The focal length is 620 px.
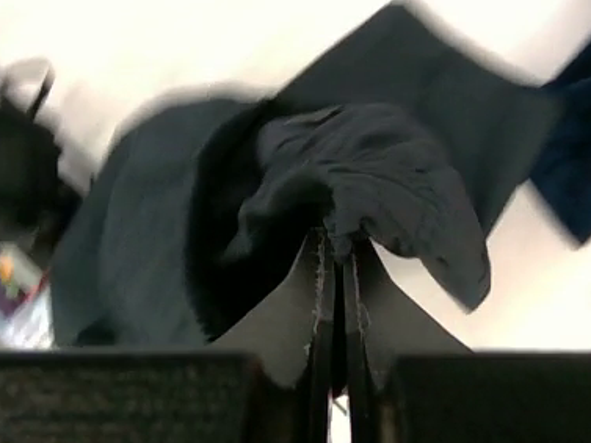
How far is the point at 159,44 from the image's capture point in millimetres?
541

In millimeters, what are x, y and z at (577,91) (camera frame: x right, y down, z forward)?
(211, -97, 435)

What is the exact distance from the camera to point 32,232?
1.332ft

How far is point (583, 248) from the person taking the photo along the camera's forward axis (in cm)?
50.2

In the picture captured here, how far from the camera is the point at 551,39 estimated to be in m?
0.54

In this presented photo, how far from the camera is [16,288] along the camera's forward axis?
1.646 feet

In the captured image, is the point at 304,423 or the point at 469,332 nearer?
the point at 304,423

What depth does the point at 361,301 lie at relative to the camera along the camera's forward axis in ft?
0.33

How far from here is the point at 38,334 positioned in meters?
0.49

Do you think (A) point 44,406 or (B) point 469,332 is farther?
(B) point 469,332

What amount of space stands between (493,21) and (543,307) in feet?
0.86

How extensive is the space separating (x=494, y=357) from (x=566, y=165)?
1.671ft

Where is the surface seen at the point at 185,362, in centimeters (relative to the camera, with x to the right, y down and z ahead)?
(-0.6, 0.8, 3.6)

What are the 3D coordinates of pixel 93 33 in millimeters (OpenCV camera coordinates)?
(-178, -166, 543)

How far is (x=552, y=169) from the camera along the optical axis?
0.50 m

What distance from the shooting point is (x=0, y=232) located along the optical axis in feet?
1.28

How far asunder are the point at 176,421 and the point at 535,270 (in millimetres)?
511
